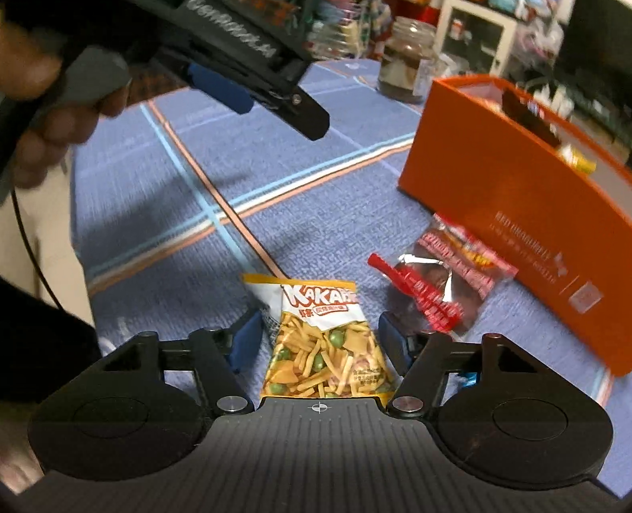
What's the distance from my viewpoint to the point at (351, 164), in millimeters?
around 275 millimeters
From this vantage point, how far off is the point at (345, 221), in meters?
around 0.227 meters
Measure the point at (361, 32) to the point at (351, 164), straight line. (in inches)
around 52.2 inches
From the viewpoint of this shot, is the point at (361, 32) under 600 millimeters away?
no
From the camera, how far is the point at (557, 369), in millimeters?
around 156 millimeters
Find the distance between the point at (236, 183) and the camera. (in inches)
around 9.6 inches
